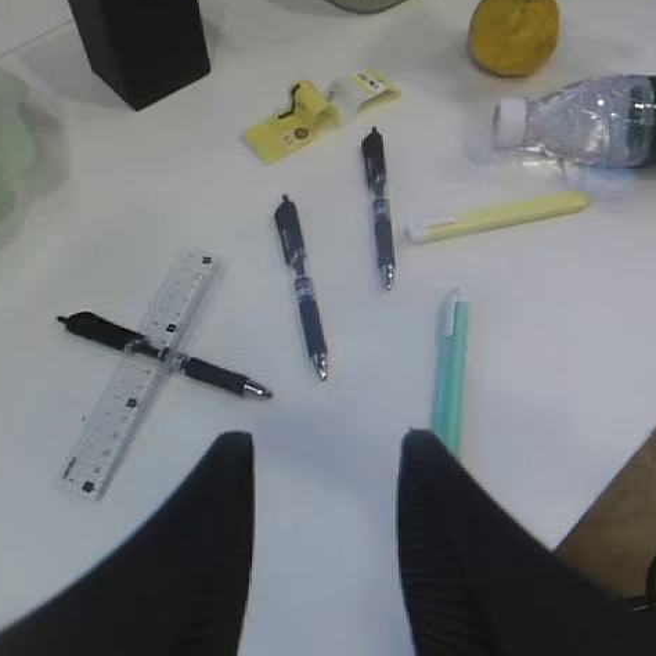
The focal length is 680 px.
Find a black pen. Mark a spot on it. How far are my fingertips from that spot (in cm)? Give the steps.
Where the fingertips would meet: at (326, 480), depth ~ 12.0 cm
Black pen: at (83, 324), depth ~ 42.3 cm
Forward = object depth - fingertip depth = 42.3 - 12.0 = 30.3 cm
Right of the fingertips ~ -14.5 cm
Down from the fingertips ~ -1.7 cm
Total distance = sqrt(forward**2 + right**2 + down**2) = sqrt(30.3**2 + (-14.5)**2 + (-1.7)**2) = 33.6 cm
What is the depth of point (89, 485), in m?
0.374
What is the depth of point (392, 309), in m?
0.429
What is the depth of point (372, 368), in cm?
40.6
